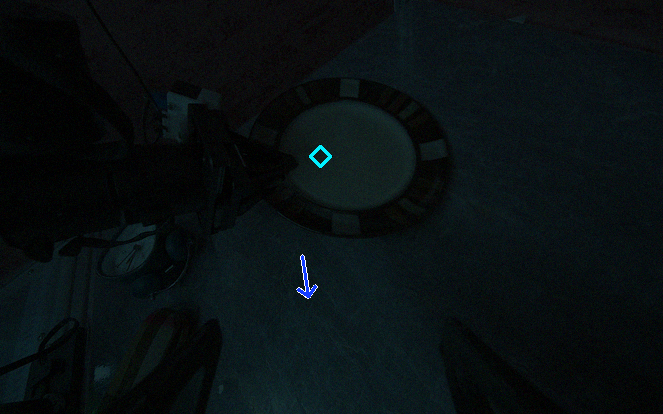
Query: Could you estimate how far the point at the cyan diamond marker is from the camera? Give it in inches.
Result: ~11.1 inches
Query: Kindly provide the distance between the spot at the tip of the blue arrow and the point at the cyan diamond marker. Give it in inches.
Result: ~5.9 inches
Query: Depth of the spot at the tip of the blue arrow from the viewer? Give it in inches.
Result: ~9.5 inches
